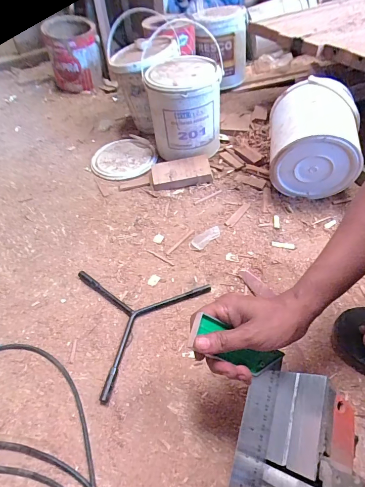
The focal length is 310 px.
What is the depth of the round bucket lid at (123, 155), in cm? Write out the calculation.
Edges: (92, 171), (155, 148)
Real size ≈ 18.3 cm
Size in pixels = √((155 - 92)² + (171 - 148)²) = 67 px
Depth = focal length × real size / size in pixels = 310 × 18.3 / 67 = 84.7 cm
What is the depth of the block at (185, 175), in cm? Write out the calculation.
Edges: (151, 178), (211, 168)
Real size ≈ 14.9 cm
Size in pixels = √((211 - 151)² + (178 - 168)²) = 61 px
Depth = focal length × real size / size in pixels = 310 × 14.9 / 61 = 75.7 cm
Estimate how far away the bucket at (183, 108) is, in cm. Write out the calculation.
Edges: (182, 56), (182, 158)
Real size ≈ 25.5 cm
Size in pixels = 158 - 56 = 102 px
Depth = focal length × real size / size in pixels = 310 × 25.5 / 102 = 77.5 cm
